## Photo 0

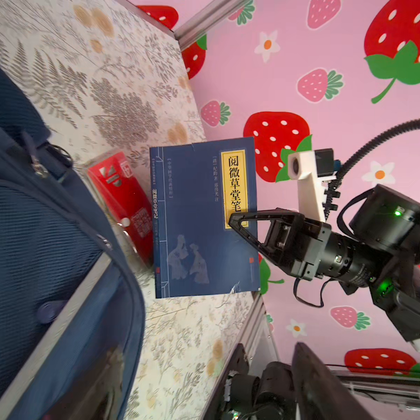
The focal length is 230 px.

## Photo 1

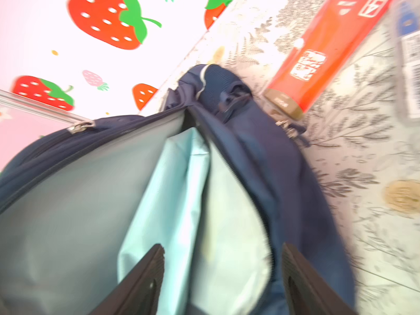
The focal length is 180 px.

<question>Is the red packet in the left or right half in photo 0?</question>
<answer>Left</answer>
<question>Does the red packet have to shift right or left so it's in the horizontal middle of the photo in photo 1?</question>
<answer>Left</answer>
